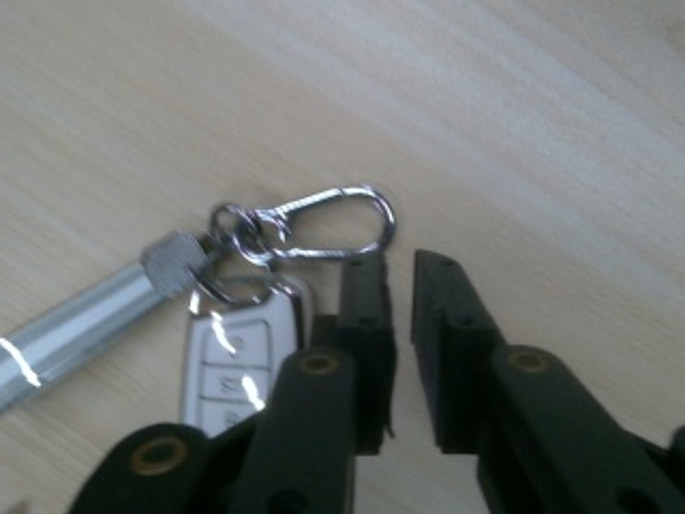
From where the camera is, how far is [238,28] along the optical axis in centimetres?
14.1

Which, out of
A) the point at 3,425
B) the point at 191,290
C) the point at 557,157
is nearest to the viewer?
the point at 557,157

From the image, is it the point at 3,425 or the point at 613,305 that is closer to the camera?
the point at 613,305

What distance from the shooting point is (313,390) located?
0.065 m

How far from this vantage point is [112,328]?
0.151m

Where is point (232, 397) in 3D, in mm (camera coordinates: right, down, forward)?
(-31, 40, 132)

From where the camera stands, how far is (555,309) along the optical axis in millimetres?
136

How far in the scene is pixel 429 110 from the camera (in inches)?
5.32

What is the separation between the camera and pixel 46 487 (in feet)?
0.566

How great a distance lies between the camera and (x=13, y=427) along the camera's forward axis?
171 millimetres

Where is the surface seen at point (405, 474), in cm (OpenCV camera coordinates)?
(2.0, 7.0, 15.0)

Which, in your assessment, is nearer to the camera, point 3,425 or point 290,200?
point 290,200

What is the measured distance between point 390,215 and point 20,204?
12.6 cm

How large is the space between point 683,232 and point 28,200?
0.205 metres

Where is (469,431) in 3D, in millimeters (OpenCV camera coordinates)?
(21, 29, 76)

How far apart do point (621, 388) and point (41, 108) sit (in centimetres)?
20.3

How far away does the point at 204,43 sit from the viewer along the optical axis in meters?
0.143

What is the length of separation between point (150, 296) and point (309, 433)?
107mm

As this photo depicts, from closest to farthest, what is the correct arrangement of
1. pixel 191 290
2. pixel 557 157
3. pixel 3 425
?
pixel 557 157 < pixel 191 290 < pixel 3 425

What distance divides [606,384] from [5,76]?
0.215 meters

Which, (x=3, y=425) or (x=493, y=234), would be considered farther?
(x=3, y=425)

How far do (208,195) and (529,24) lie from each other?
10.7 cm

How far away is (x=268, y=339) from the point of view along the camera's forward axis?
136 mm
